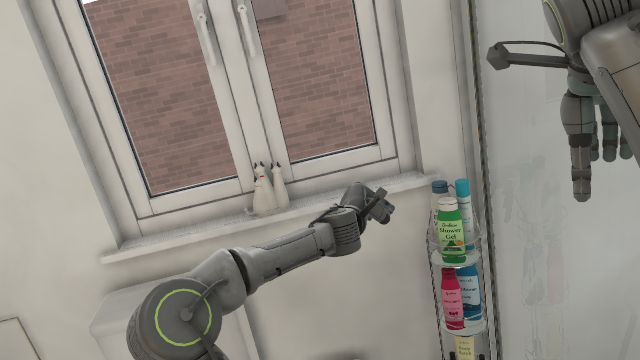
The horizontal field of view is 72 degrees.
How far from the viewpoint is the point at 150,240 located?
121.1 cm

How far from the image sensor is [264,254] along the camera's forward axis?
0.66 m

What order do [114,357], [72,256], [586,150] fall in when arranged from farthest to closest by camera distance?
[72,256]
[114,357]
[586,150]

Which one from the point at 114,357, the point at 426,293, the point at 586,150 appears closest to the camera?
the point at 586,150

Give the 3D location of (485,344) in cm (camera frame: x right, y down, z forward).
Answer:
(54.8, 54.4, 146.3)

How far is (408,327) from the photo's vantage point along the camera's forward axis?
140.7cm

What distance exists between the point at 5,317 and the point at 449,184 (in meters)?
1.28

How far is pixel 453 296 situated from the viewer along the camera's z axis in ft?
4.06

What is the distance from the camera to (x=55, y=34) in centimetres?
105.8

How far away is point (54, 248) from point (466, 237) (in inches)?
43.26

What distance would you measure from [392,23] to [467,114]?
31.6 cm

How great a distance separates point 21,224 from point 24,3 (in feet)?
1.78

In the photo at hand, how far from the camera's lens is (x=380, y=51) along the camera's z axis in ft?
3.90

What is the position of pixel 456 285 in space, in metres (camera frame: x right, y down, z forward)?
(0.379, 0.293, 1.228)

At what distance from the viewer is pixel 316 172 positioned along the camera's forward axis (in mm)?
1264

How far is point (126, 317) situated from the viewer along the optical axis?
1.08m

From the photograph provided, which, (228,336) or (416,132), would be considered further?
(416,132)

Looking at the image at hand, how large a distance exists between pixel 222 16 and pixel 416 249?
840 mm

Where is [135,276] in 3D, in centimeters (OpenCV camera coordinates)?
(-51.2, 26.8, 122.7)

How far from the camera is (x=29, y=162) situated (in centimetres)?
109.3

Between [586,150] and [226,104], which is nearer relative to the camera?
[586,150]

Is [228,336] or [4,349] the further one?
[4,349]

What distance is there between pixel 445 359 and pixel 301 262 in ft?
3.31
